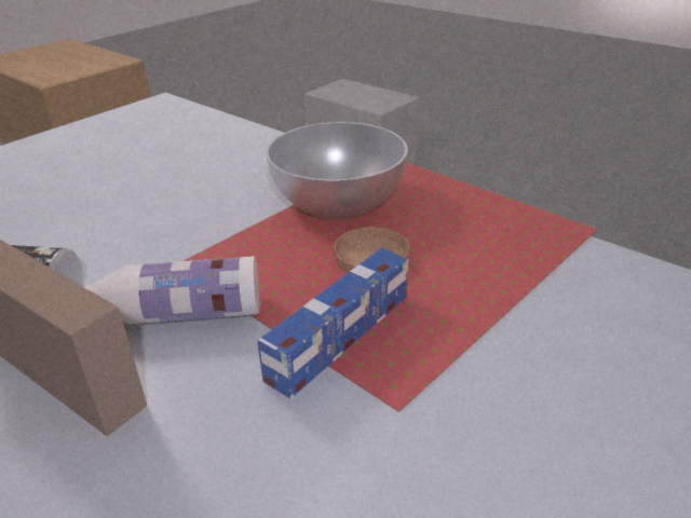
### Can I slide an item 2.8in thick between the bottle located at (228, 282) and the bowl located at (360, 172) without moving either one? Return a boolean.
true

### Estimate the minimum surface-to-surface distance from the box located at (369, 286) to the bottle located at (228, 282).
2.5in

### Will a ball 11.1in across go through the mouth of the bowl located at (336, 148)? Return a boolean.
false

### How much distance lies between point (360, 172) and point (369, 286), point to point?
13.6in

